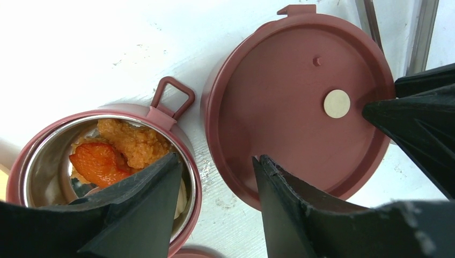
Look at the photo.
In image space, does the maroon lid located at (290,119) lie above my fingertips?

yep

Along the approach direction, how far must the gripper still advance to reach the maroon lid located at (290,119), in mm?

36 mm

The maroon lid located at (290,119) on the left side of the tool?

nope

